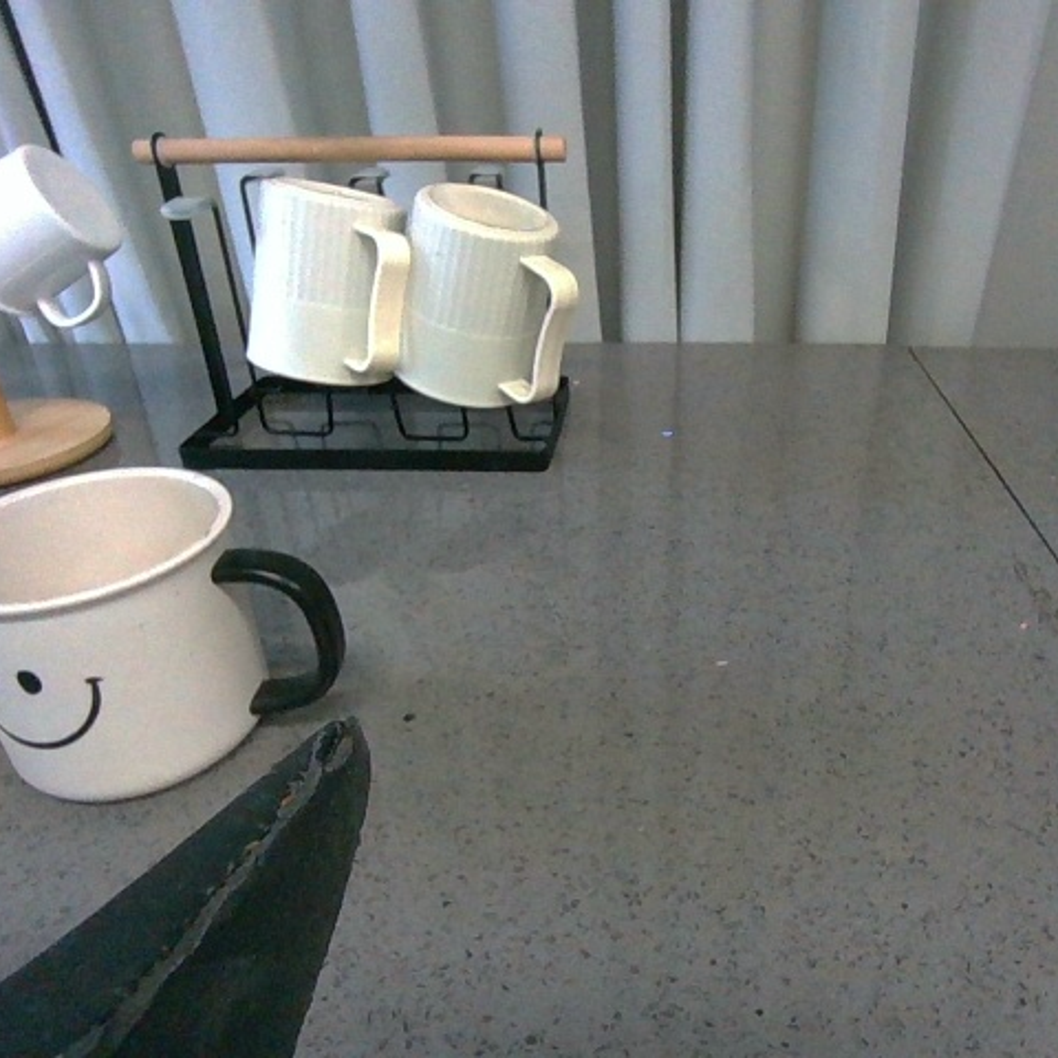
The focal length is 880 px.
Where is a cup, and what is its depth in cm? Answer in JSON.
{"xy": [84, 629], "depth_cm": 24.6}
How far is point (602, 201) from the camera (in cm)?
65.5
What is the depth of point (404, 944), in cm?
24.4
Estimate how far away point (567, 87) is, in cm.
60.4
